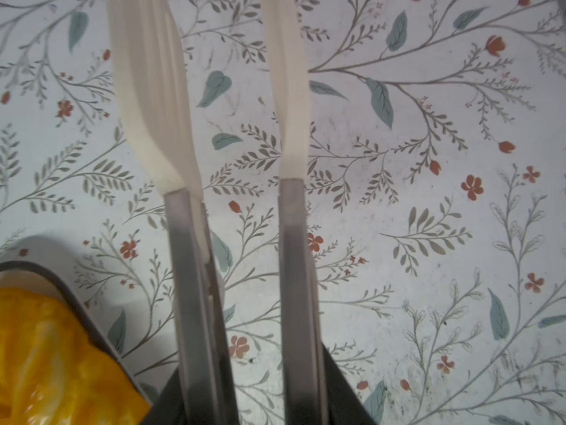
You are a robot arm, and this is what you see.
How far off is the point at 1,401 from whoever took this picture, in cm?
12.8 centimetres

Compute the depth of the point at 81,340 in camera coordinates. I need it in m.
0.150 metres

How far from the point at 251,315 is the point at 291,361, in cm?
13.2 centimetres

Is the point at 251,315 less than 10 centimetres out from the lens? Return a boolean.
false

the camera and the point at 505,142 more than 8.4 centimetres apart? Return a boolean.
true

